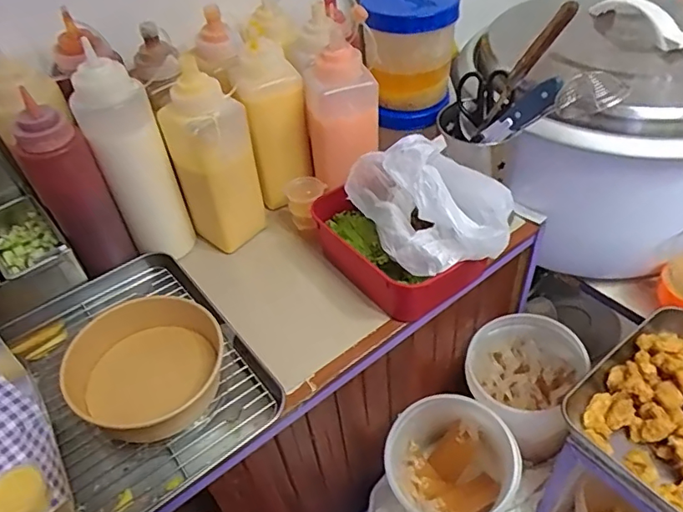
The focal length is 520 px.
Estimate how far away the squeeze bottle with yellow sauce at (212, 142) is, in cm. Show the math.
Edge pixels: (182, 55), (244, 244)
Real size ~ 24.5 cm
Size in the image = sqrt((244 - 182)**2 + (244 - 55)**2) = 199 px
Depth = focal length * real size / size in the image = 520 * 24.5 / 199 = 64.0 cm
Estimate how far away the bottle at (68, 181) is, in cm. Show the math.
Edge pixels: (19, 87), (125, 262)
Real size ~ 23.3 cm
Size in the image = sqrt((125 - 19)**2 + (262 - 87)**2) = 205 px
Depth = focal length * real size / size in the image = 520 * 23.3 / 205 = 59.1 cm
